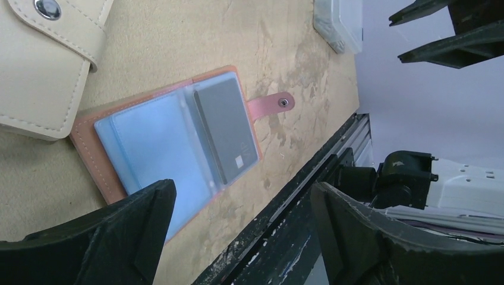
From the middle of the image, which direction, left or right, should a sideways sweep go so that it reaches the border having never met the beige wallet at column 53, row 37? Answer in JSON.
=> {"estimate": "right"}
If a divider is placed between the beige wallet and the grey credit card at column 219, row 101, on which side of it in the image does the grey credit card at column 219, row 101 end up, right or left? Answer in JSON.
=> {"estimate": "right"}
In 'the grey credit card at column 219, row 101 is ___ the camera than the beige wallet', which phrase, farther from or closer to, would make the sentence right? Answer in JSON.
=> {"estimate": "farther from"}
